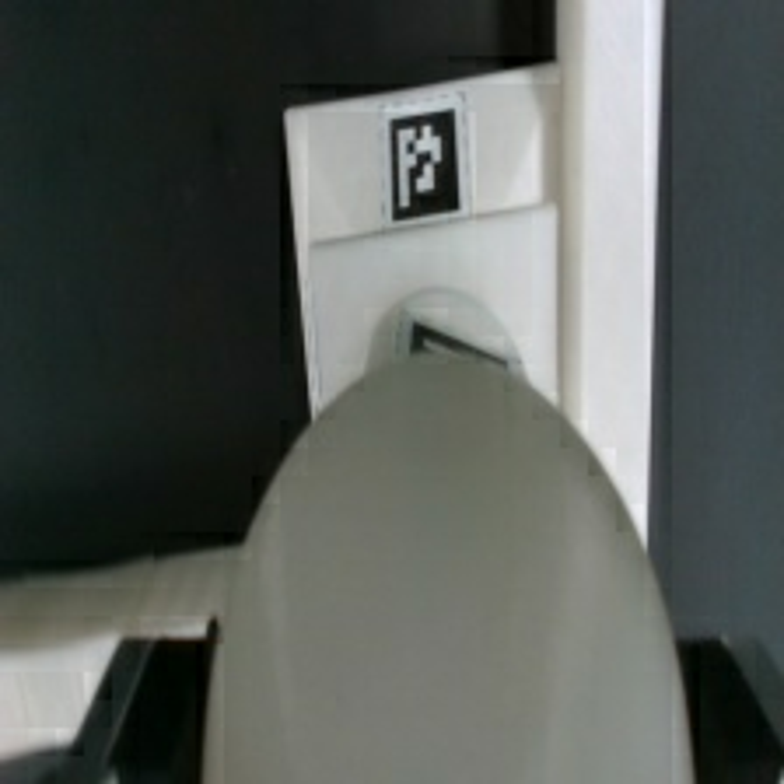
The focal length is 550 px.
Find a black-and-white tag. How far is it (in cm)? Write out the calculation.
Pixel: (425, 145)
Edges: (383, 161), (467, 161)
Size in the image = 467 - 383 = 84 px
Physical size ~ 2.5 cm
Distance from the camera = focal length * physical size / size in the image = 550 * 2.5 / 84 = 16.4 cm
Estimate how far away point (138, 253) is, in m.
0.189
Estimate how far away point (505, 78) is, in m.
0.167
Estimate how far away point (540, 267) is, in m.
0.124
